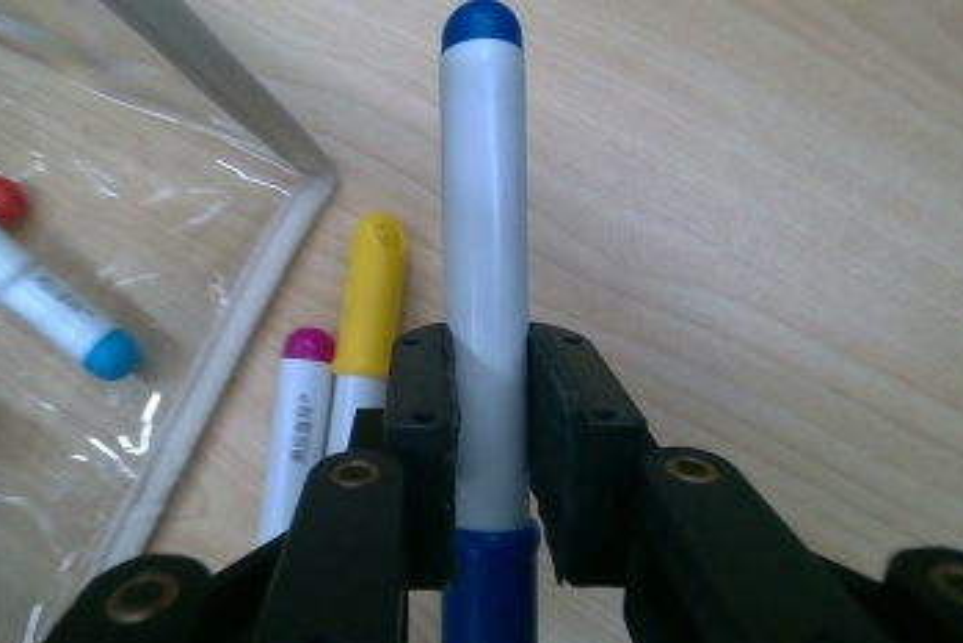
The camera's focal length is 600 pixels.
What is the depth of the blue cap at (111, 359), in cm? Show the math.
Actual span: about 1.3 cm
Edges: (97, 374), (132, 339)
Span in pixels = sqrt((132 - 97)^2 + (374 - 339)^2) = 49 px
Depth = focal length * actual span / span in pixels = 600 * 1.3 / 49 = 15.9 cm
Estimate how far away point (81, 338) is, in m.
0.163
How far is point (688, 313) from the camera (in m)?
0.171
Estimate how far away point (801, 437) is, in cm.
16.3
